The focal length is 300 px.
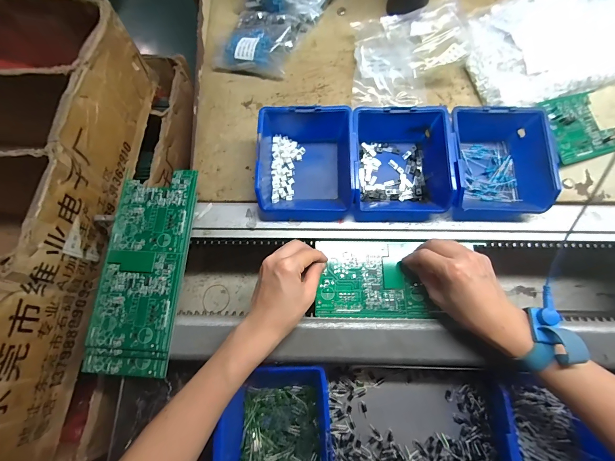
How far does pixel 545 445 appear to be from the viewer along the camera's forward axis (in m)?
0.337

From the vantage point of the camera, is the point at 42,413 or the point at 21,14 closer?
the point at 42,413

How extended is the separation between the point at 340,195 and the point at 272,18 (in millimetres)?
291

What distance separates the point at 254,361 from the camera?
0.306 metres

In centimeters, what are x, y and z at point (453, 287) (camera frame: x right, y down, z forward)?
(14.8, 5.8, 30.7)

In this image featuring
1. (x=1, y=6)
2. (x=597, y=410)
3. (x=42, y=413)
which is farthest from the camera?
(x=1, y=6)

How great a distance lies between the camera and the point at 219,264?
1.579 feet

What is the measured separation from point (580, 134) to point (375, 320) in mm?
389

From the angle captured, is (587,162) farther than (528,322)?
Yes

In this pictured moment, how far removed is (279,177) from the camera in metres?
0.415

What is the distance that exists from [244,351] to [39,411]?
0.249 metres

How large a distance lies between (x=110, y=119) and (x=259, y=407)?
1.408 feet

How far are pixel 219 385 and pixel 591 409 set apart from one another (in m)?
0.343

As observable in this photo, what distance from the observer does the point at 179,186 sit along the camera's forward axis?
38.6cm

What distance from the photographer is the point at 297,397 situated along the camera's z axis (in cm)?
37.2

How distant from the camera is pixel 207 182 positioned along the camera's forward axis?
43.3cm

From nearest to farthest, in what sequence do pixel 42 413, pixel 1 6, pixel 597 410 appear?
pixel 597 410, pixel 42 413, pixel 1 6

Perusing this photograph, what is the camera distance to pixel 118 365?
0.339m

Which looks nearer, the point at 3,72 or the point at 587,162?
the point at 3,72

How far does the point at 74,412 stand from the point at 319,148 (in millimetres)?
488

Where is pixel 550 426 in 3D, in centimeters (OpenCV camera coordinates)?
(27.5, 22.3, 34.3)

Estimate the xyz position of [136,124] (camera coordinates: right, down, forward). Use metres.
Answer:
(-0.276, -0.172, 0.489)

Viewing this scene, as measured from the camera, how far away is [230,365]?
296 millimetres
